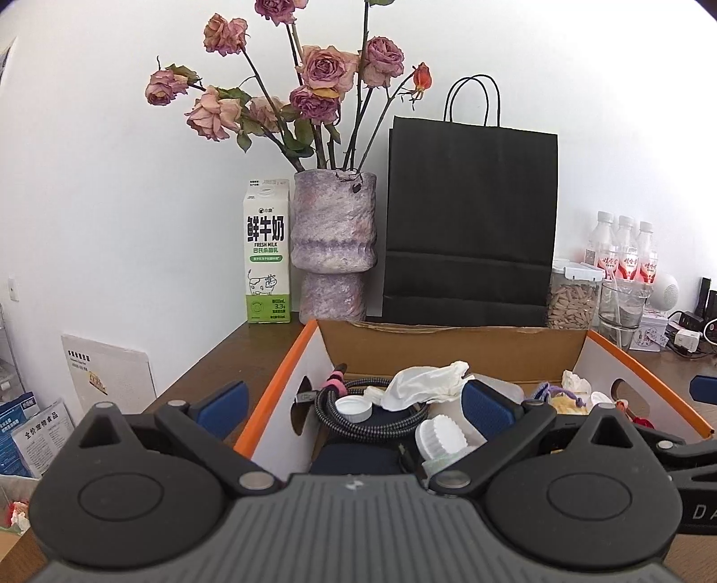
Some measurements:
I'm curious how long the milk carton at <267, 197> is. Give it in cm.

~23.1 centimeters

How far back from the lens is the black paper bag, in cm?

~44.0 centimeters

What distance is there between the black paper bag at <471, 193> and the cardboard box at <526, 357>, in cm?

~23.9 centimeters

